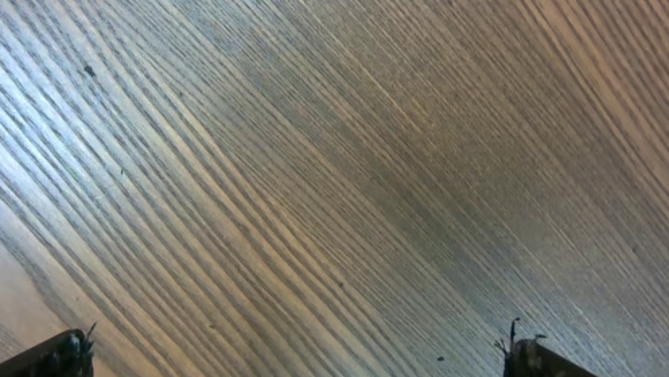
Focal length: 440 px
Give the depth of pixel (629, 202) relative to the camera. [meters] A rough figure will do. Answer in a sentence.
Along the camera's viewing axis, pixel (629, 202) is 0.19 meters out.
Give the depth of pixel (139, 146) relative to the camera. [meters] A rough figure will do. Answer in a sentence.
Along the camera's viewing axis, pixel (139, 146) is 0.18 meters out.
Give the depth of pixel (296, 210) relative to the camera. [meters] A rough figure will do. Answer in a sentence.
Along the camera's viewing axis, pixel (296, 210) is 0.19 meters out.
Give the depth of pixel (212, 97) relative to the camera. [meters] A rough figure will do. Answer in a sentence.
Along the camera's viewing axis, pixel (212, 97) is 0.18 meters out.
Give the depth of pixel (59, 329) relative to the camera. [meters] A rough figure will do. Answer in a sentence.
Along the camera's viewing axis, pixel (59, 329) is 0.21 meters out.
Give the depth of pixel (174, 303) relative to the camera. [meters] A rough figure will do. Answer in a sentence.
Along the camera's viewing axis, pixel (174, 303) is 0.20 meters out.
